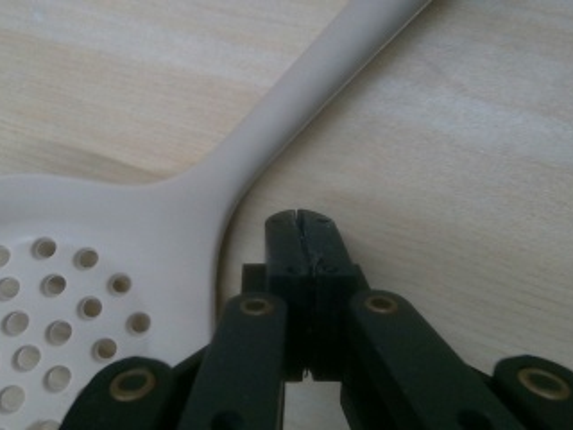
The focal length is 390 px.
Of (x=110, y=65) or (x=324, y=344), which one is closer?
(x=324, y=344)

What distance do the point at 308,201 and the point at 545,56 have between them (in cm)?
7.5

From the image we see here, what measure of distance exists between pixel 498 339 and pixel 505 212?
37mm

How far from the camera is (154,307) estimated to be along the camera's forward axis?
12.3 cm

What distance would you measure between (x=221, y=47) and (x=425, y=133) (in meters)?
0.069

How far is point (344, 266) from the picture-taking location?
8.0 centimetres

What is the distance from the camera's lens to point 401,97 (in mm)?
116

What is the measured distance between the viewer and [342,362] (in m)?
0.078

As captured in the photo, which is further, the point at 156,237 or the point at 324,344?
the point at 156,237

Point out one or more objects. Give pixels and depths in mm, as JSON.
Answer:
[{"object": "skimmer", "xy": [51, 269], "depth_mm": 122}]

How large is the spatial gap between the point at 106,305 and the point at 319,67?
0.098 meters

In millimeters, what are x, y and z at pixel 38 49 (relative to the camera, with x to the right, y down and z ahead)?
(-93, -62, 139)

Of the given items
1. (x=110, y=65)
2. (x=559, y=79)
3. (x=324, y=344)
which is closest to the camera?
(x=324, y=344)

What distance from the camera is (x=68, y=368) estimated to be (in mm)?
115

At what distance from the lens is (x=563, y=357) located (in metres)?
0.115

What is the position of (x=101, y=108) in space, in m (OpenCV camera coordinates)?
(-0.067, -0.039, 0.136)

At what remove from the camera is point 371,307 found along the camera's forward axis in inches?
2.82

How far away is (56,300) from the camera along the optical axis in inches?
4.72
